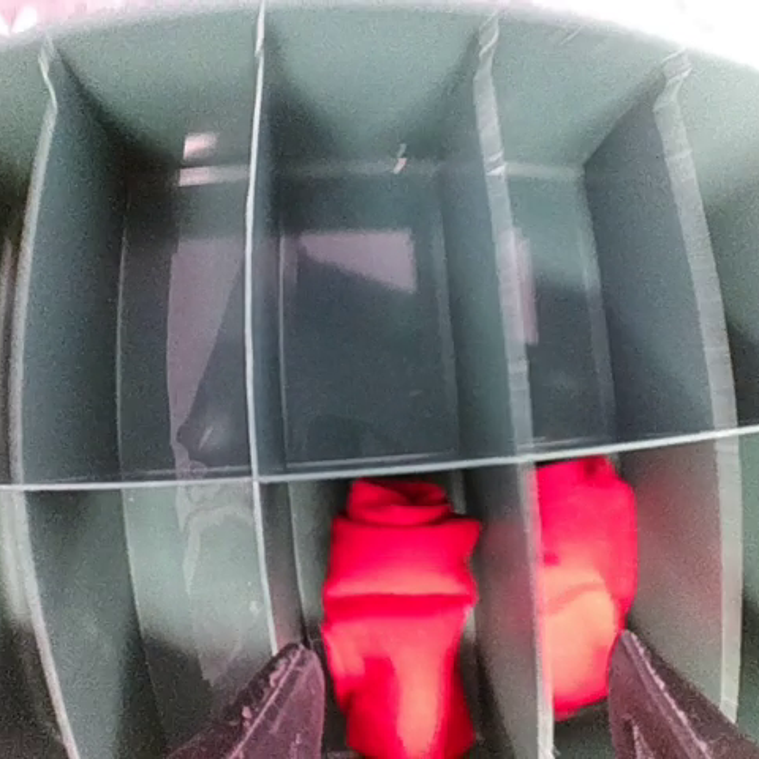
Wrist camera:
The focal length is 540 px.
Query: Forward gap along the tool axis between gripper tips and the green divided bin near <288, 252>? Report lengths in cm.
Result: approximately 12.1 cm
Query: Forward gap along the tool axis between gripper tips and the red fabric near <400, 592>? Report lengths in cm.
Result: approximately 4.2 cm
Query: What move in the plane perpendicular to the gripper's axis makes the tool tip face the green divided bin head-on? Report lengths in cm.
Result: 6.0 cm left, then 5.3 cm up
Query: pointing line of jaws within 4.2 cm of the red fabric near <400, 592>
(yes/no)
Result: yes
